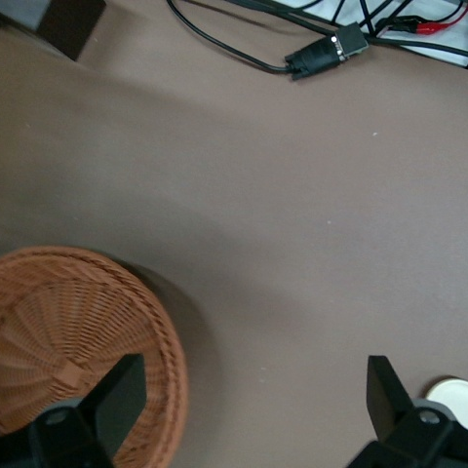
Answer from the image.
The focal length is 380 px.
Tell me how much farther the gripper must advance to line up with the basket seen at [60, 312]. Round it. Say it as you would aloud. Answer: twenty-six centimetres
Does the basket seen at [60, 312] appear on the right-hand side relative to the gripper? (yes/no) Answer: no
